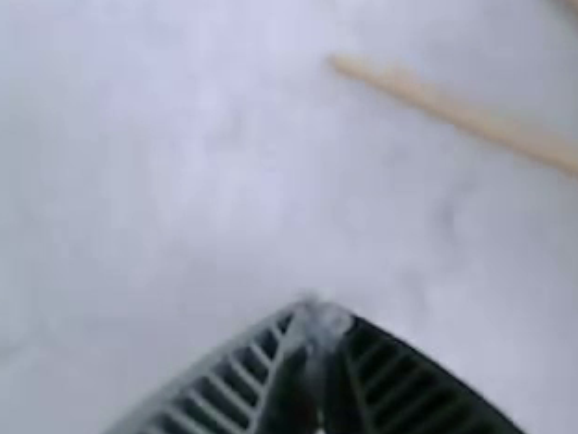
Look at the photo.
<question>Tell me the distance from the viewpoint to the spot at pixel (223, 230). Tell me briefly.</question>
<answer>Around 0.172 meters.</answer>
<question>What's nearer the camera in this picture, the spot at pixel (493, 358) or the spot at pixel (93, 60)? Answer in a sentence.</question>
<answer>Pretty sure it's the spot at pixel (493, 358).</answer>
<question>For this image, is the spot at pixel (189, 308) less than 0.3 meters away from the camera? True or false?</question>
<answer>true</answer>
<question>Identify whichever of the spot at pixel (521, 368) and the spot at pixel (371, 370) lies farther from the camera. Answer in a sentence.</question>
<answer>The spot at pixel (521, 368) lies farther out.</answer>
